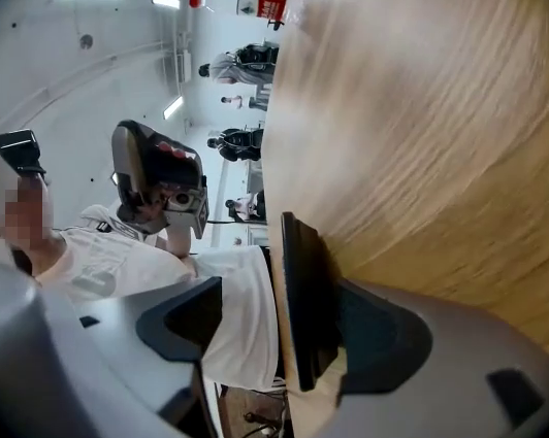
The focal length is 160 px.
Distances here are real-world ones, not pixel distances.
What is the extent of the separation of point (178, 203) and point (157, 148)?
7.9 centimetres

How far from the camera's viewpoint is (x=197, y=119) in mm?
4849

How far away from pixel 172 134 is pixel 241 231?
4.07m

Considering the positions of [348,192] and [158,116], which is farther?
[158,116]

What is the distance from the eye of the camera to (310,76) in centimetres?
16.8

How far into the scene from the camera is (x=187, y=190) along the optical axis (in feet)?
0.68

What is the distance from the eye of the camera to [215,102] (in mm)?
4320

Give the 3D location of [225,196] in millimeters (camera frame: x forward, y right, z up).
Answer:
(4265, -1390, 631)

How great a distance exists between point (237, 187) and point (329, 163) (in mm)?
4439

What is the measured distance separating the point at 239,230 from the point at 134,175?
366.5cm

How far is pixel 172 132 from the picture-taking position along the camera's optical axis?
164.23 inches

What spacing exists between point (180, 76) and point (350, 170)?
19.727 feet

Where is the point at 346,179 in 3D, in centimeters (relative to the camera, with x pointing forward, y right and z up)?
(12.1, 6.0, 3.2)

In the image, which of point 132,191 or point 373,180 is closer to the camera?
point 373,180

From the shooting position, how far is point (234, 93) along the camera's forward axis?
4.03 m

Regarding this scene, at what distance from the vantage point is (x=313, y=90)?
0.539ft

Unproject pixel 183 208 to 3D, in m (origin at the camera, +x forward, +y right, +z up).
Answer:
(0.201, -0.129, 0.013)

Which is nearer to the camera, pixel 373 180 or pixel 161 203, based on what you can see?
pixel 373 180

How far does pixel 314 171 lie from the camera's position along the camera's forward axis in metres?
0.18

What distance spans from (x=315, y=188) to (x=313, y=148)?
1.98 inches

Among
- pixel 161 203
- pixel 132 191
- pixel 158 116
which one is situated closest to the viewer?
pixel 132 191

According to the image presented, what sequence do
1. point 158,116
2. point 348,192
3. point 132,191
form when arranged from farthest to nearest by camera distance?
point 158,116 > point 132,191 > point 348,192

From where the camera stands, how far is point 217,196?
167.98 inches
